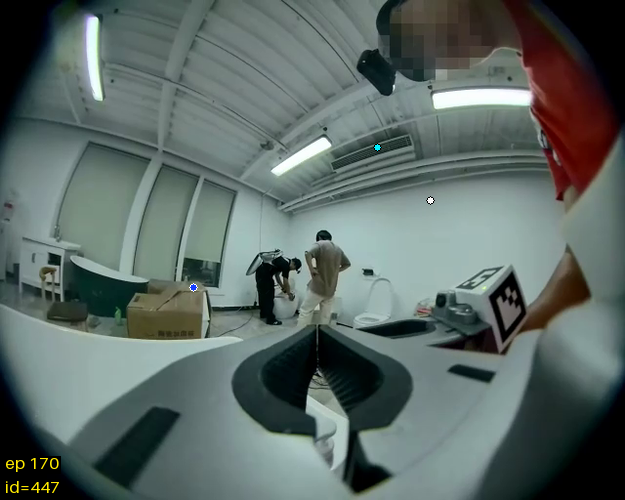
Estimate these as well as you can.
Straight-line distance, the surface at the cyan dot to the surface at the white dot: one hundred eighteen centimetres.
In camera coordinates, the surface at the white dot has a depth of one hundred ninety-three centimetres.
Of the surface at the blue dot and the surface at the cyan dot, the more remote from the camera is the surface at the cyan dot.
